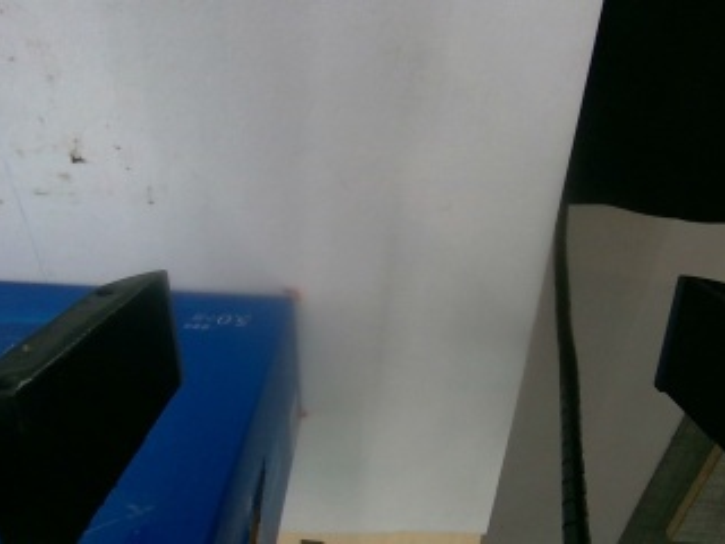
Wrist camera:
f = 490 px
3D dist the spot at pixel (685, 128) to the spot at pixel (161, 184) (millimeters):
350
the spot at pixel (513, 270) depth from viewpoint (millimeters):
277
the spot at pixel (669, 125) ↔ the spot at pixel (612, 89) distance (millimeters):
52
